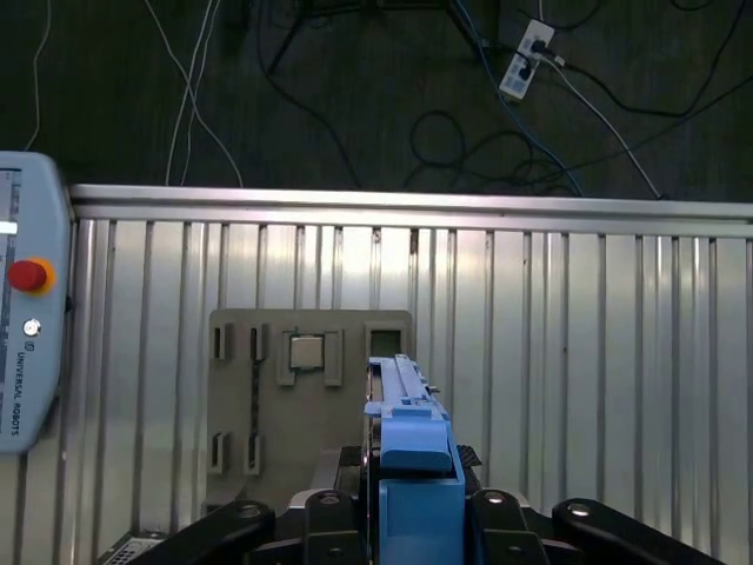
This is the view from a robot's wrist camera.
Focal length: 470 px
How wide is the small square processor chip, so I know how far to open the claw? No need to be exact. 3 cm
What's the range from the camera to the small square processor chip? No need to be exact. 47 cm
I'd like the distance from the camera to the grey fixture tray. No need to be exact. 47 cm
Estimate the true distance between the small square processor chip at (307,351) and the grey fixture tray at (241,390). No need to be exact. 8 cm
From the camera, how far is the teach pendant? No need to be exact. 45 cm
